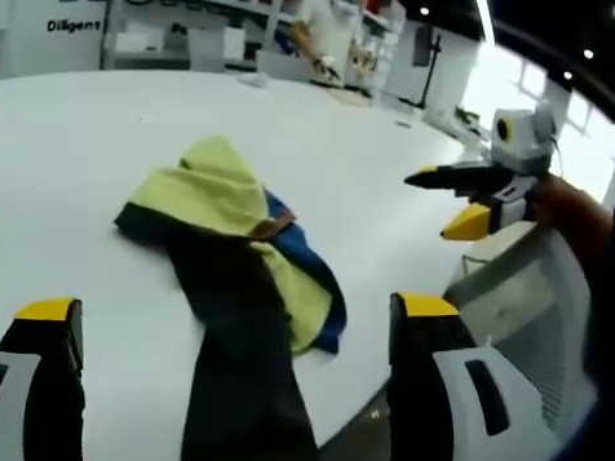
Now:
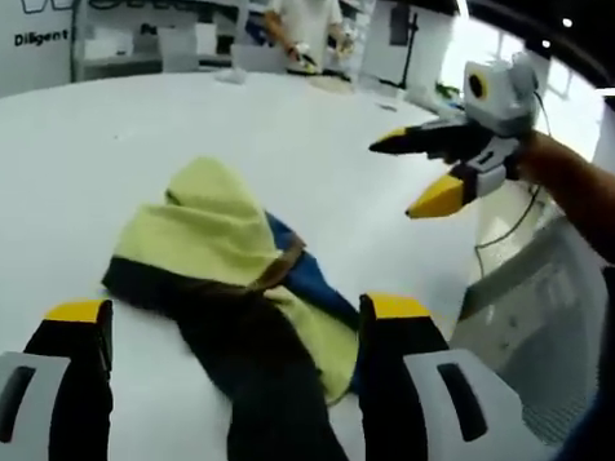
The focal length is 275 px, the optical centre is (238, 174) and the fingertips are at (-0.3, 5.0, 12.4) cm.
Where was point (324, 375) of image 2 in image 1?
[294, 322]
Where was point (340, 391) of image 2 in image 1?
[306, 342]
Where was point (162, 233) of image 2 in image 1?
[171, 189]
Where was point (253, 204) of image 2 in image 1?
[253, 176]
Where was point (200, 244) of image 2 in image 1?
[203, 201]
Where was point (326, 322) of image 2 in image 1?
[303, 278]
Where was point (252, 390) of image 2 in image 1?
[229, 322]
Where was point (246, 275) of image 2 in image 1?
[238, 229]
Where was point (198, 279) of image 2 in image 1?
[197, 227]
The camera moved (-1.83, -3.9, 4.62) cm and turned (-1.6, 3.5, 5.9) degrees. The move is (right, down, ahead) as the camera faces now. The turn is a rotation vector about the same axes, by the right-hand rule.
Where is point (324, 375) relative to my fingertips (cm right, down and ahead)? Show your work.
In image 1: (294, 322)
Lens distortion: too large to triangulate
Estimated depth ~ 15.4 cm
Right of the camera ~ 6.3 cm
Down from the camera ~ 14.6 cm
From the fingertips = (right, down, depth) - fingertips = (6.3, 14.6, 15.4) - (-0.3, 5.0, 12.4) = (6.6, 9.6, 3.0) cm
Between the fingers? no
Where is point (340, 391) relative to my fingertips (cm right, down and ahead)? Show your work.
In image 1: (306, 342)
Lens distortion: too large to triangulate
Estimated depth ~ 14.6 cm
Right of the camera ~ 7.6 cm
Down from the camera ~ 16.1 cm
From the fingertips = (right, down, depth) - fingertips = (7.6, 16.1, 14.6) - (-0.3, 5.0, 12.4) = (7.9, 11.1, 2.2) cm
Between the fingers? no
